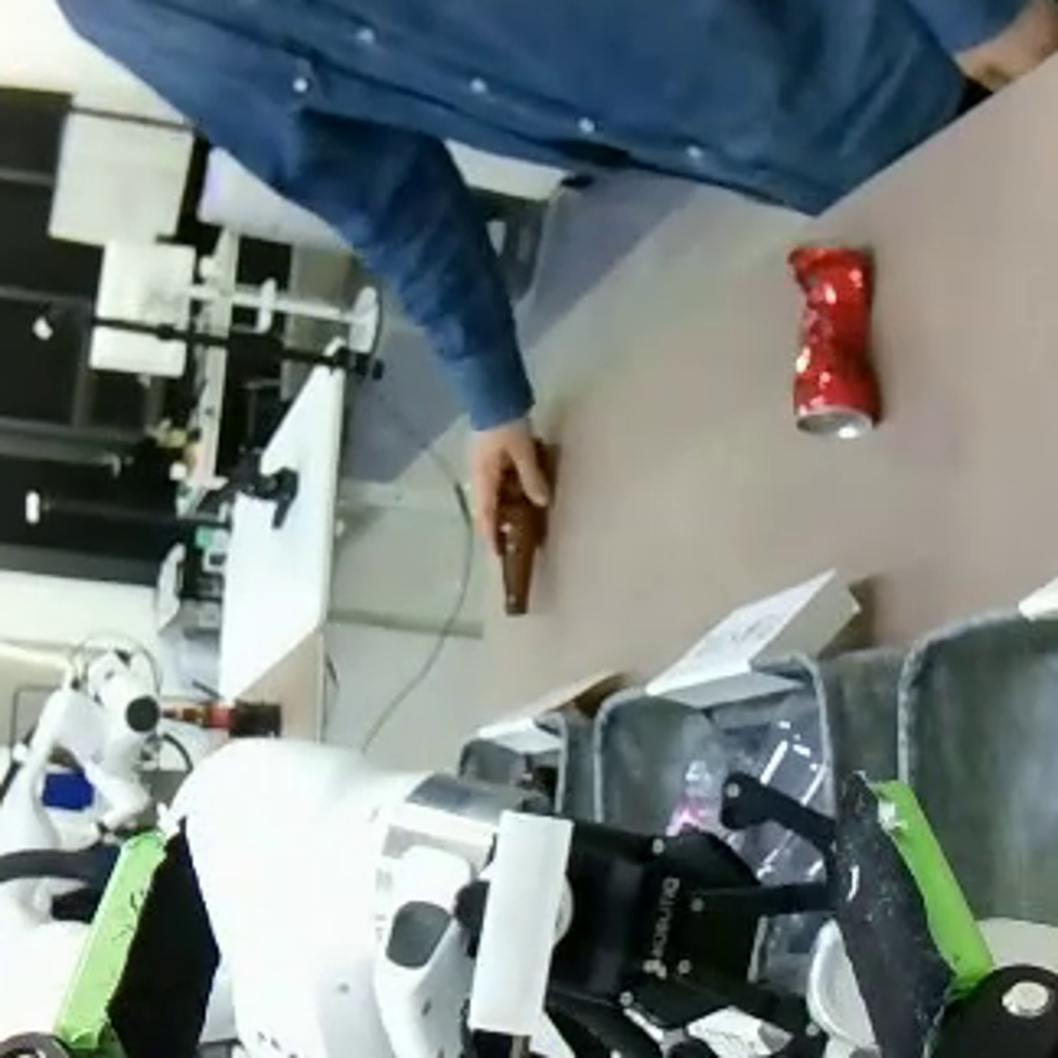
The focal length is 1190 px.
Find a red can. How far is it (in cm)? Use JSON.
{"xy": [831, 341], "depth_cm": 75.3}
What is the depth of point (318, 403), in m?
2.35
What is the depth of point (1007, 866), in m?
0.56
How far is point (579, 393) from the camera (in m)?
1.21
